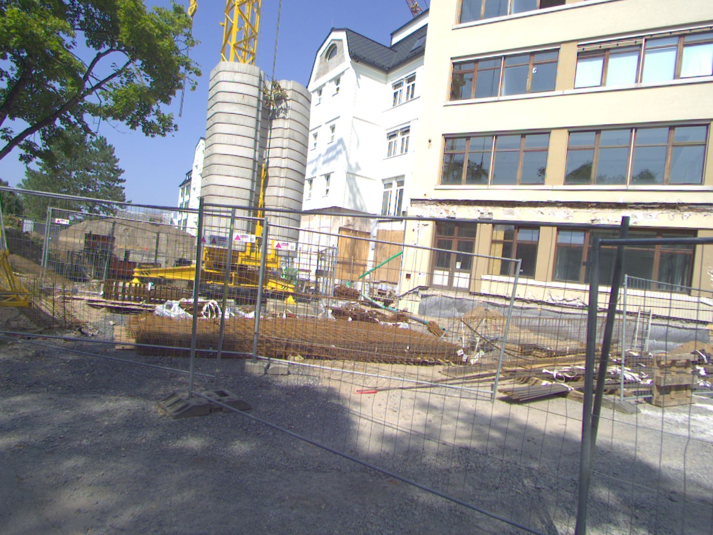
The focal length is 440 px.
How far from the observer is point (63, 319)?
25.6ft

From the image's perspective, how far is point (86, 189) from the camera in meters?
64.5

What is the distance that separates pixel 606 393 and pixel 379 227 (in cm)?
2827

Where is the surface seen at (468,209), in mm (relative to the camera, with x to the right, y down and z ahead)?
(5576, -2770, 21990)

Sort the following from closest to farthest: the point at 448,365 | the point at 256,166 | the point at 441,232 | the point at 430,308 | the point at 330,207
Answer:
the point at 448,365 → the point at 256,166 → the point at 430,308 → the point at 441,232 → the point at 330,207

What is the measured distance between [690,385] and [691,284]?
12.6m

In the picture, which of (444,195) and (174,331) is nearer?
(174,331)

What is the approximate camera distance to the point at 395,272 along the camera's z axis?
32855 mm

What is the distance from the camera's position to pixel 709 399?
820 cm

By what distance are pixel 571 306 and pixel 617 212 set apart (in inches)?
169

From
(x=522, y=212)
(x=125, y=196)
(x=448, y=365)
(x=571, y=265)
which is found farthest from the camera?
(x=125, y=196)

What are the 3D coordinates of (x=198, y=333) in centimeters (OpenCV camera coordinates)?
(-254, 101, 704)

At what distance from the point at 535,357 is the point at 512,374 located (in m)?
3.18

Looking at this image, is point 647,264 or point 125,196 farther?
point 125,196

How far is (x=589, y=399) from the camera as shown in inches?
268

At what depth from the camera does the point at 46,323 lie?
702cm

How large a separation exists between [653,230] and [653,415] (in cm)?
1470

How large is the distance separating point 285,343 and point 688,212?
18.2m

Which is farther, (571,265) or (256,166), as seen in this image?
(571,265)

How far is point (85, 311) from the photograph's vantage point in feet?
29.2

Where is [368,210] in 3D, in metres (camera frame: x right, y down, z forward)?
(0.96, -4.46, 35.67)

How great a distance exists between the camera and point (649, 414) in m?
6.54

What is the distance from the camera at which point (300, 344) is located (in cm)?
643
